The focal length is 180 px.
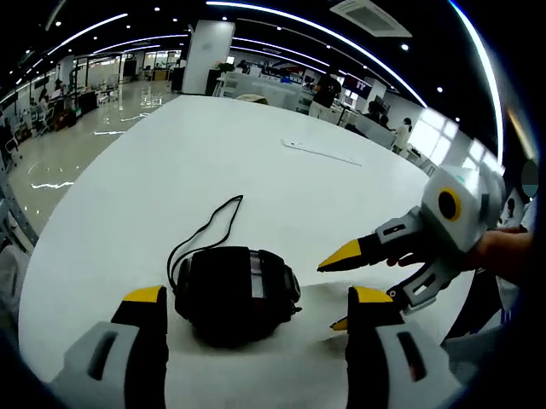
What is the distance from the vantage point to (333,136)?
76.5 centimetres

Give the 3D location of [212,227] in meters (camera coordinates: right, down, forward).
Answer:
(-0.063, 0.024, 0.216)

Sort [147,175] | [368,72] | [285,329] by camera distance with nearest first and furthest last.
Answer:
[285,329]
[147,175]
[368,72]

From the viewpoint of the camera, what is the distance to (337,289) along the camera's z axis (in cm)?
19.2

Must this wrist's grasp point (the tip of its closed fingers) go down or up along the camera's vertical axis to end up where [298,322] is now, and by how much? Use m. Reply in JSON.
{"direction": "down", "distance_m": 0.056}

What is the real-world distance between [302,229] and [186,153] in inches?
10.32

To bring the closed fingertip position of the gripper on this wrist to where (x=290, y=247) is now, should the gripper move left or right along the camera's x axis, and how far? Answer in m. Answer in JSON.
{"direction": "right", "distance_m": 0.029}

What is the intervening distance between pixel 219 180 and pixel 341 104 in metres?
3.89

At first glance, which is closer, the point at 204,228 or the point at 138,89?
the point at 204,228

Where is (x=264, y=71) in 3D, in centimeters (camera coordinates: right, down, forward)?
(1.7, -449.4, 467.7)

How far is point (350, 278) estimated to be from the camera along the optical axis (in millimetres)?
208

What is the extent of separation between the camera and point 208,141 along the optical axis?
391 mm

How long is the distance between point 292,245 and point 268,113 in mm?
705

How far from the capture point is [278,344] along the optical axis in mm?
133

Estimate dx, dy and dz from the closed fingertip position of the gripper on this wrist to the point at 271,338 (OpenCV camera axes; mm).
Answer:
(3, 63, 20)

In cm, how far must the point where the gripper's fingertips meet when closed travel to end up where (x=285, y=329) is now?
6.8

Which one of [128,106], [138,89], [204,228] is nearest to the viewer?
[204,228]

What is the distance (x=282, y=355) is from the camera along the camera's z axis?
0.408 feet

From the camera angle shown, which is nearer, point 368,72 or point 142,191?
point 142,191

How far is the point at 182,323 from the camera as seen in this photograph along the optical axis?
126mm

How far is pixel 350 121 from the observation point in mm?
3156

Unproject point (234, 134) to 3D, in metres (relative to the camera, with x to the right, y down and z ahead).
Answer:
(-0.081, -0.200, 0.455)

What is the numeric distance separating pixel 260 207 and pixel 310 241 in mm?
88

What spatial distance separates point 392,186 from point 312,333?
60.3 centimetres

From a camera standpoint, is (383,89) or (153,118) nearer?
(153,118)

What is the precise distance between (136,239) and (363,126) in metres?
2.20

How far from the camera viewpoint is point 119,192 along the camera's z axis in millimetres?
210
